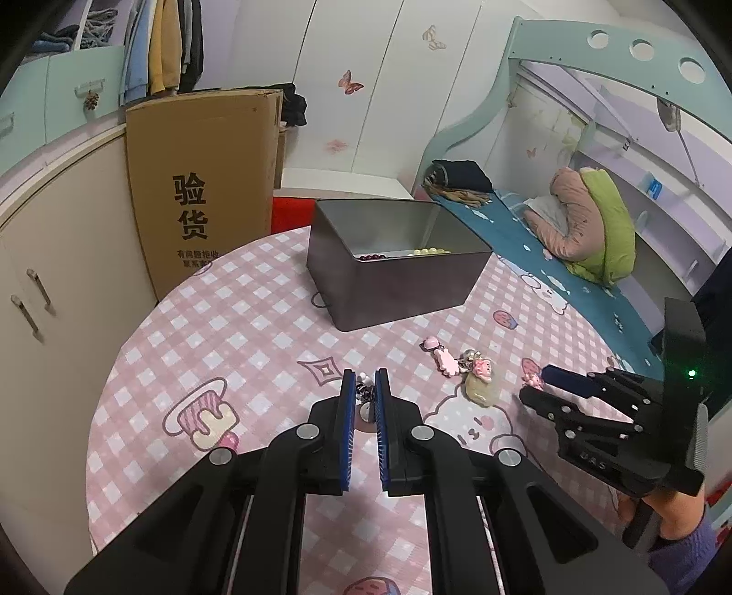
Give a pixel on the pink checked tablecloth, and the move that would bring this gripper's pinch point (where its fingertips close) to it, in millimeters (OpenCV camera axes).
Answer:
[238, 330], offset (-98, -17, 69)

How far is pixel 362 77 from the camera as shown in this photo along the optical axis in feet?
3.468

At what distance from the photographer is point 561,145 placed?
1.410 m

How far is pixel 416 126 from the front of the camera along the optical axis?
1.294 meters

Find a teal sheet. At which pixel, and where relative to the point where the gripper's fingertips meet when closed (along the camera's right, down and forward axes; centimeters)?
(542, 255), offset (87.5, -29.4, 107.9)

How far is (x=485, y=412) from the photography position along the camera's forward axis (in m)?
0.196

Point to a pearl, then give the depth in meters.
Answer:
(366, 397), 0.144 meters

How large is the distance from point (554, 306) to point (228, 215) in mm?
837

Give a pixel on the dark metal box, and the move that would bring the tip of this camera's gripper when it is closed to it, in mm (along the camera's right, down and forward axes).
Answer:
(393, 293), offset (19, -45, 83)

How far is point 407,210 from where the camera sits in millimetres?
282

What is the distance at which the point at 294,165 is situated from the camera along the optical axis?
4.409ft

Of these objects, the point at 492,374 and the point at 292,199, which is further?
the point at 292,199

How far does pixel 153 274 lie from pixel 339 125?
1112 millimetres

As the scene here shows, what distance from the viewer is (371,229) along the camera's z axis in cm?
28.0

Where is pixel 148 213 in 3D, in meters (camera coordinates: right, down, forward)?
(-0.684, -0.291, 0.654)

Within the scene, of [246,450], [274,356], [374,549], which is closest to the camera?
[374,549]

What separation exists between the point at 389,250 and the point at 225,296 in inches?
7.16

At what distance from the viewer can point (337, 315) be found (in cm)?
21.7

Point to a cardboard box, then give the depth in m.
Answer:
[206,192], 0.670 m

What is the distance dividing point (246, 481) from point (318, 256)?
195 millimetres

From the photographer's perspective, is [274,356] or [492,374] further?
[492,374]

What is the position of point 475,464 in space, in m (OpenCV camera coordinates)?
(0.031, 0.046, 0.069)
